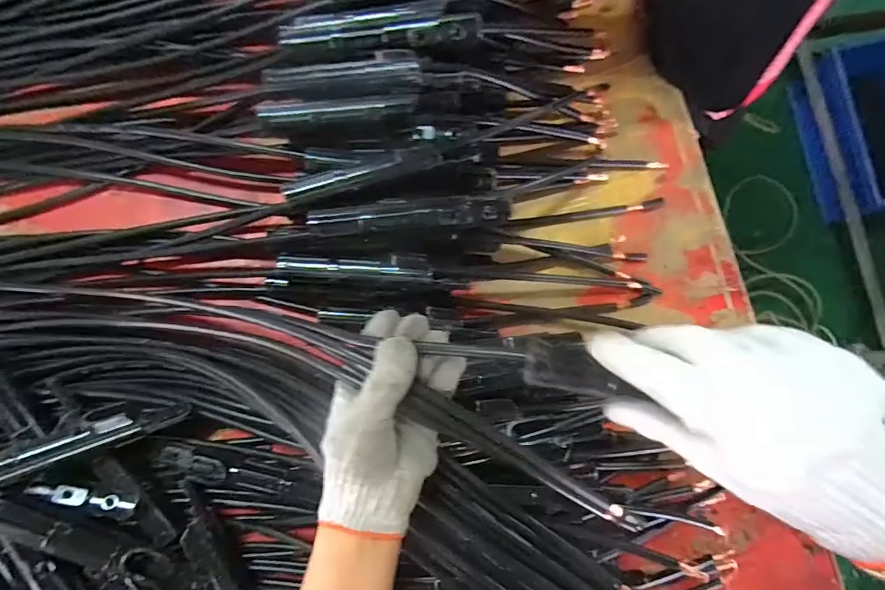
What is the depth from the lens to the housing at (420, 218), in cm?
44.0
